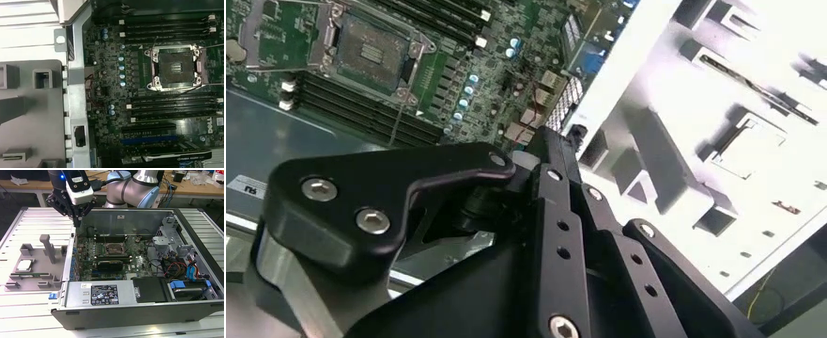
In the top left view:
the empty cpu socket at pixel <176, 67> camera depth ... 0.365m
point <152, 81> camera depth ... 0.363m
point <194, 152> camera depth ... 0.299m
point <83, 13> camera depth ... 0.220m
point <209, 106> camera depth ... 0.368m
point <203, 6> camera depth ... 0.345m
